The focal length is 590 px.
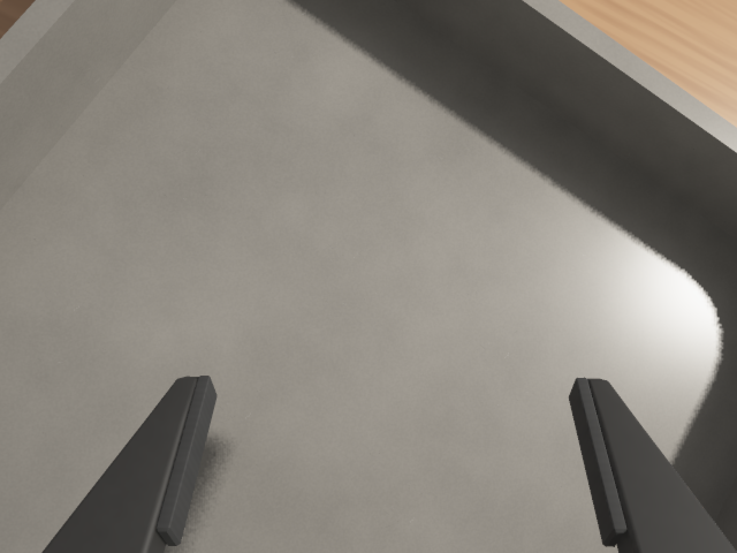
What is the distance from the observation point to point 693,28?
0.228 m

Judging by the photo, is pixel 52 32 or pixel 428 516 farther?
pixel 428 516

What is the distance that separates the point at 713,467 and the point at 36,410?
0.219 meters

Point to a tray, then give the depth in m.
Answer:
[373,281], 0.195 m

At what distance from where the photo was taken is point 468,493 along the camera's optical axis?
0.621ft

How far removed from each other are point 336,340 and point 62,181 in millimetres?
98

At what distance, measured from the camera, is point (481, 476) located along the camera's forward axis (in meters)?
0.191

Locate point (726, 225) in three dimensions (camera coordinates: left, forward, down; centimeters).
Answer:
(-13.0, 21.0, -1.9)

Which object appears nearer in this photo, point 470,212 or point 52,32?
point 52,32

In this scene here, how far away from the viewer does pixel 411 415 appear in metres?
0.191

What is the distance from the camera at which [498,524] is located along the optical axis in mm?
189

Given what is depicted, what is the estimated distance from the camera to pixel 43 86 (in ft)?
0.552

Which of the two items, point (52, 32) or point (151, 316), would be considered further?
point (151, 316)

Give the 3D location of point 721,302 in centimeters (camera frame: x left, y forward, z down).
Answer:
(-12.8, 20.9, 0.9)

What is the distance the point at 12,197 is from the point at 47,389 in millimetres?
59

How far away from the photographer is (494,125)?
0.208 metres

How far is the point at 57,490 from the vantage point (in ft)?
0.578

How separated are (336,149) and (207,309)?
2.64 inches
